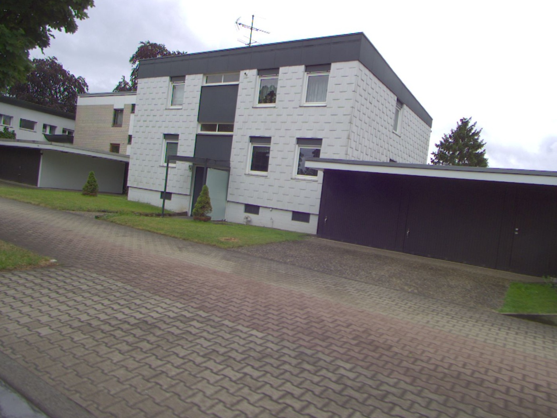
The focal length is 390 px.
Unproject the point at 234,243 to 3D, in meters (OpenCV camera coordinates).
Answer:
(-1.08, 0.82, 9.80)

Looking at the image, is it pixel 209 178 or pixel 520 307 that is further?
pixel 209 178

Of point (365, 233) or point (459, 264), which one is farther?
point (365, 233)

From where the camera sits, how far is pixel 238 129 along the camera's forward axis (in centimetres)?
1699

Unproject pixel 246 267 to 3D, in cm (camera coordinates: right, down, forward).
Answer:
(-60, 107, 749)

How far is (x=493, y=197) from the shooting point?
32.6 ft

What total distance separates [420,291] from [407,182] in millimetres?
5109

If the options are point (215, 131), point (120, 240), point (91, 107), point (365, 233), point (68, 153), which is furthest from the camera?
point (91, 107)

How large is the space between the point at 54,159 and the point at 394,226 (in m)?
22.3

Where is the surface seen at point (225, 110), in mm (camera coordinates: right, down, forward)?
(-2326, -4194, 17525)

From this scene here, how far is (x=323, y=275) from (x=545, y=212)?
6.16m

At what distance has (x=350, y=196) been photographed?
481 inches

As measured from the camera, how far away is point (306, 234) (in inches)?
546

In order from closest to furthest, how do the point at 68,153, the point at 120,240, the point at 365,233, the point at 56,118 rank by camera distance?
the point at 120,240 < the point at 365,233 < the point at 68,153 < the point at 56,118

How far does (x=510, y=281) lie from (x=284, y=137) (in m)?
9.60

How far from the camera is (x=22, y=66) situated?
6.87 metres

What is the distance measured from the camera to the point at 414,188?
11.1m

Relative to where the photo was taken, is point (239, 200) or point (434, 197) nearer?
point (434, 197)

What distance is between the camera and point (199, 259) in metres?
7.71

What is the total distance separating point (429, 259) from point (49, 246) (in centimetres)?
898

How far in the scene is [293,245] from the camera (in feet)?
35.7

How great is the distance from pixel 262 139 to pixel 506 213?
9707 mm

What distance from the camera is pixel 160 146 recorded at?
19.9 meters
